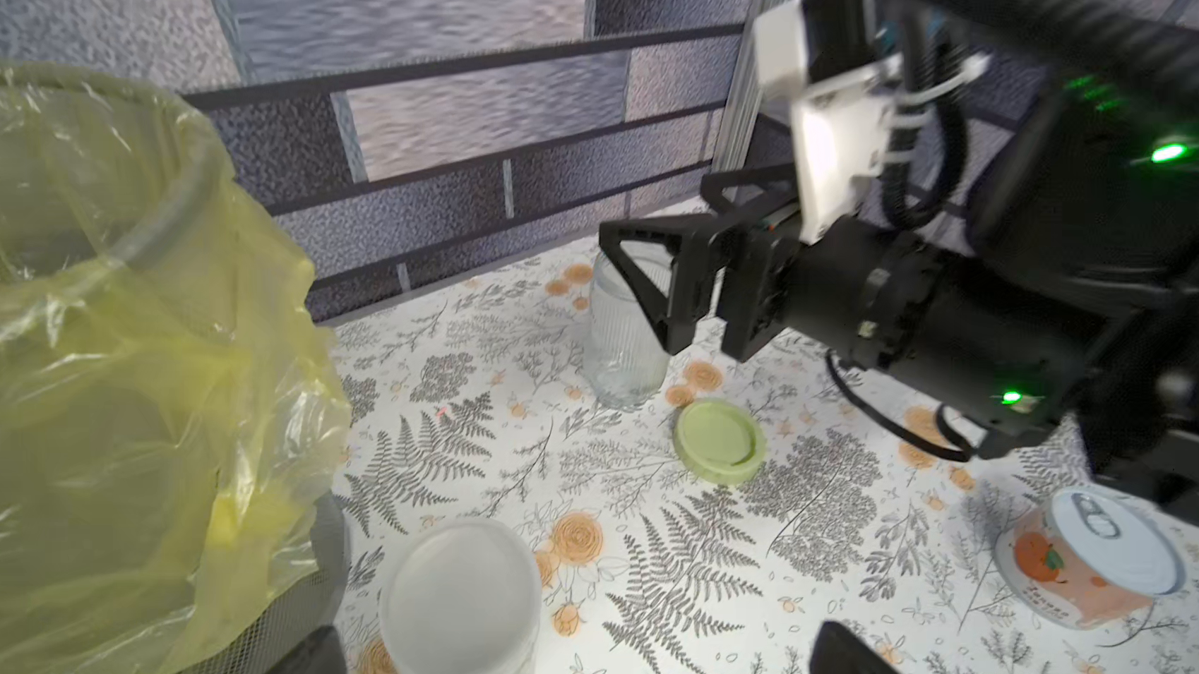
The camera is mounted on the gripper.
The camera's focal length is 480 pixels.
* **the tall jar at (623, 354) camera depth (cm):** 39.8
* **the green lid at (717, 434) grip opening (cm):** 7.8
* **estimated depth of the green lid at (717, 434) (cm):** 43.7
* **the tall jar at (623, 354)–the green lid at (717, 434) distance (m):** 0.119
